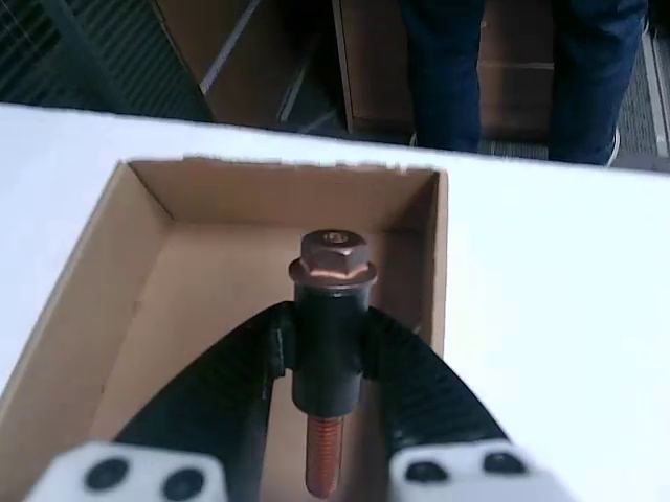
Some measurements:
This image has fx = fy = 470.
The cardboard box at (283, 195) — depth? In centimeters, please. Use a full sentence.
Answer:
The camera is separated from the cardboard box at (283, 195) by 23.7 cm.
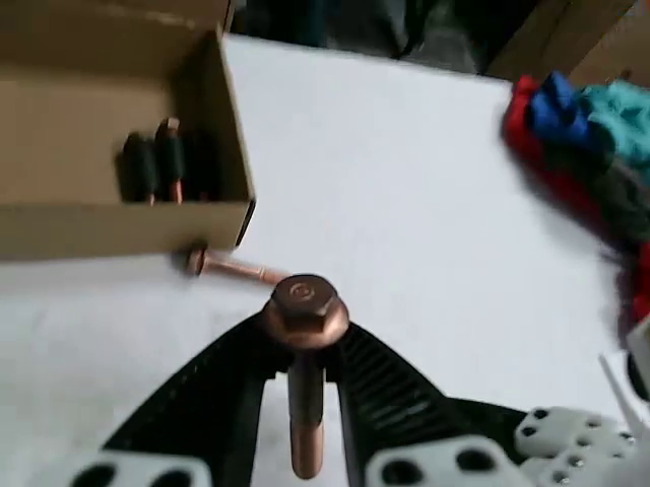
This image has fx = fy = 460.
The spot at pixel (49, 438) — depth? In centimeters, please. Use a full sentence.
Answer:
The camera is separated from the spot at pixel (49, 438) by 21.8 cm.
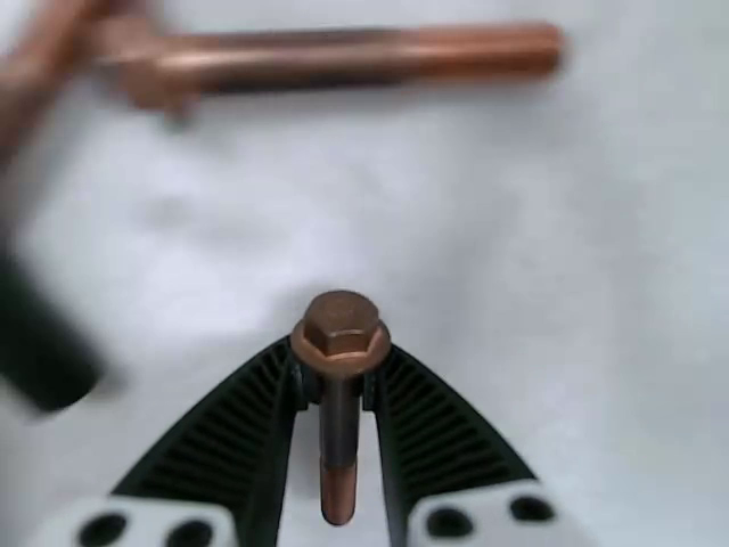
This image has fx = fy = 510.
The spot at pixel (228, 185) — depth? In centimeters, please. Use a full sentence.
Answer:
The camera is separated from the spot at pixel (228, 185) by 11.4 cm.
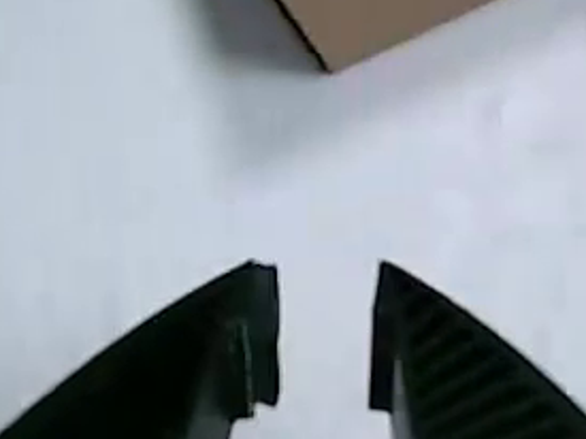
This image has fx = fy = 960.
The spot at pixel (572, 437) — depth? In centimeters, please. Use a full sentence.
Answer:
The camera is separated from the spot at pixel (572, 437) by 10.0 cm.
